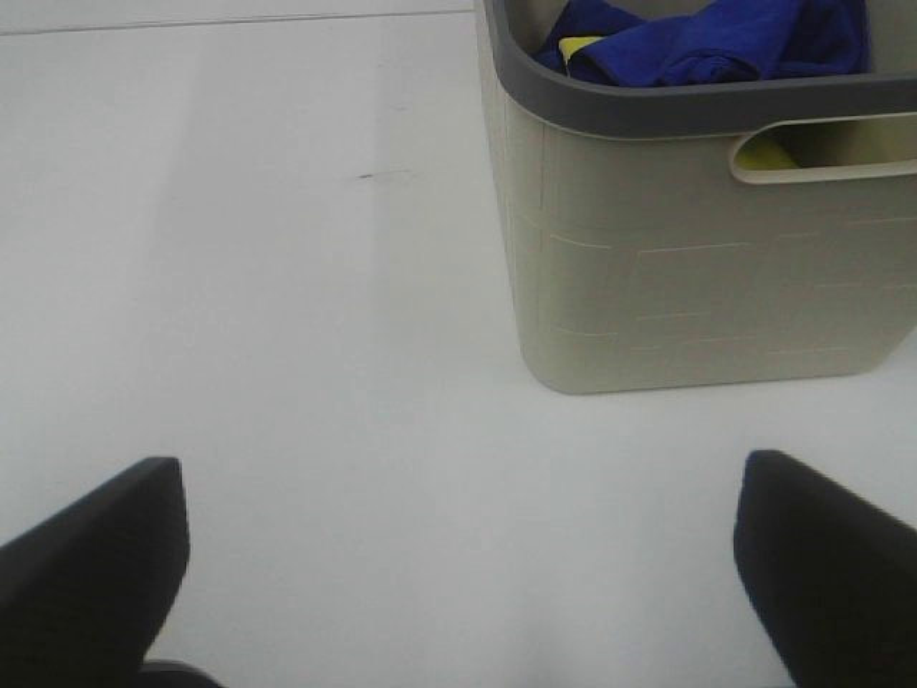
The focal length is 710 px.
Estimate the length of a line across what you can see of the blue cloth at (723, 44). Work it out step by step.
True span ≈ 23.1 cm
Edges: (545, 44), (870, 44)
Span in the image = 870 - 545 = 325 px
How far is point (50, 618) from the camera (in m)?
0.083
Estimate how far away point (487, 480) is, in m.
0.387
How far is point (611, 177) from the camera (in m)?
0.274
